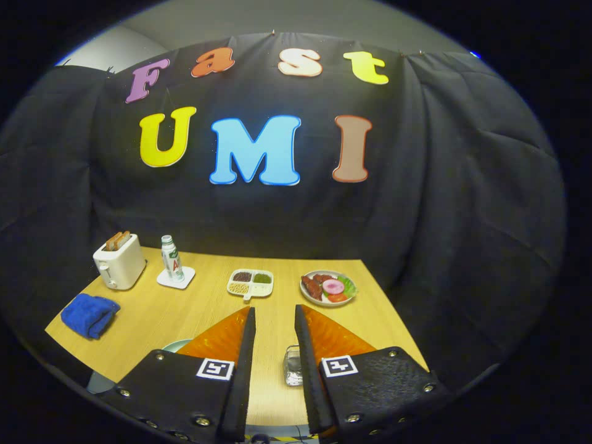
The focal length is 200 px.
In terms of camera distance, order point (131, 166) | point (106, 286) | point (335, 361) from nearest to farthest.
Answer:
point (335, 361), point (106, 286), point (131, 166)

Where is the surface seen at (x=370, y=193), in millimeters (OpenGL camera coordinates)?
(306, 132, -783)

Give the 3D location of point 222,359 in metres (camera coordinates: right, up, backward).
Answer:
(-0.031, -0.071, -0.066)

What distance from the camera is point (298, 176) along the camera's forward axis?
2.441ft

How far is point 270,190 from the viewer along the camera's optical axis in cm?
75.8

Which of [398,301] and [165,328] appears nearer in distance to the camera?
[165,328]

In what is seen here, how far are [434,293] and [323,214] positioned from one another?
59.1 centimetres

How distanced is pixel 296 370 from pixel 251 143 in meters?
0.801

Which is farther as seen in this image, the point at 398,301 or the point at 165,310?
the point at 398,301

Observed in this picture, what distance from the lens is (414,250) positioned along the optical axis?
765 millimetres

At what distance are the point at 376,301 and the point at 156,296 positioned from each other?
74.0cm

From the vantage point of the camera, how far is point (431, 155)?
2.136 ft

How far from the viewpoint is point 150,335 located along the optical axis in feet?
1.125

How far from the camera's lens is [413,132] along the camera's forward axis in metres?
0.672

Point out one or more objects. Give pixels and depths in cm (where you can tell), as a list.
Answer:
- toaster (119, 262): 45.2 cm
- wire holder (293, 365)

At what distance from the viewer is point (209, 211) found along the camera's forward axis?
2.529 feet

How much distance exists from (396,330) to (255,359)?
1.315 ft

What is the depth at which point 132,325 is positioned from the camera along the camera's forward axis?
0.348 m
